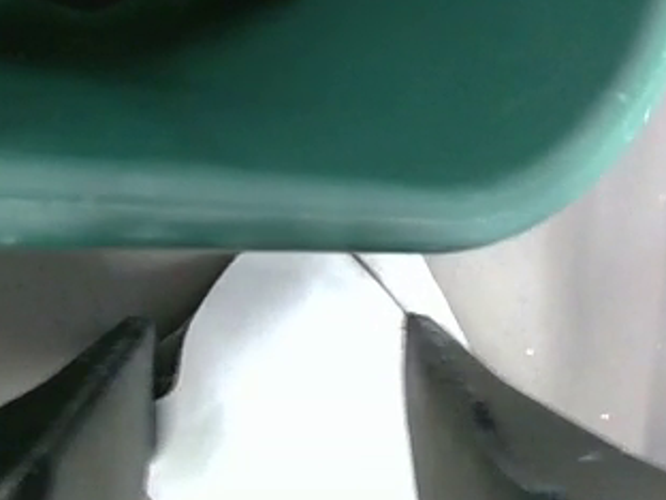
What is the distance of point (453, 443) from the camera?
0.341 ft

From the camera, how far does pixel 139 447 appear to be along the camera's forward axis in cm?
13.1

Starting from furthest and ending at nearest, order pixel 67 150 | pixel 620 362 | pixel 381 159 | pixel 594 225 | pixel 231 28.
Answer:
pixel 620 362 → pixel 594 225 → pixel 231 28 → pixel 381 159 → pixel 67 150

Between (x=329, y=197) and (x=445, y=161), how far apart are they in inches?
0.66

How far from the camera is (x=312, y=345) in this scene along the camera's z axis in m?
0.17

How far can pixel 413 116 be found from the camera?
0.279ft

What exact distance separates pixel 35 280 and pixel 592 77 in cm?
9.6

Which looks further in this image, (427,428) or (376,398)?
(376,398)

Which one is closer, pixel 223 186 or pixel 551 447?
pixel 223 186

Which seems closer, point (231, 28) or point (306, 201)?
point (306, 201)

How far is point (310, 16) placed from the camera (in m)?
0.11

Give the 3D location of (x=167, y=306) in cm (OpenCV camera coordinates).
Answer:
(-3.1, 1.0, 15.2)

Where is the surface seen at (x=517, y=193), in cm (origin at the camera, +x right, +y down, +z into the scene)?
(1.6, -0.5, 7.3)

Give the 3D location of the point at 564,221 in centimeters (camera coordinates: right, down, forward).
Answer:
(5.8, -0.7, 21.3)

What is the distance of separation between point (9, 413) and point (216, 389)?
2.73 inches

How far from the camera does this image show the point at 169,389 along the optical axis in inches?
6.19

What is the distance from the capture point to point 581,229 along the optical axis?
0.716 feet

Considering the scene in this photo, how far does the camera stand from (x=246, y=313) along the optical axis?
0.534 ft

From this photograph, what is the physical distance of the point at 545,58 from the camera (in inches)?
3.22

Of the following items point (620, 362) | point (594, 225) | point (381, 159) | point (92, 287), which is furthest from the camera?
point (620, 362)

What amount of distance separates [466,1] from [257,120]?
0.03 metres

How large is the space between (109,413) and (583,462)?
0.194 ft

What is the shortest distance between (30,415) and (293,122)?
4.6 centimetres
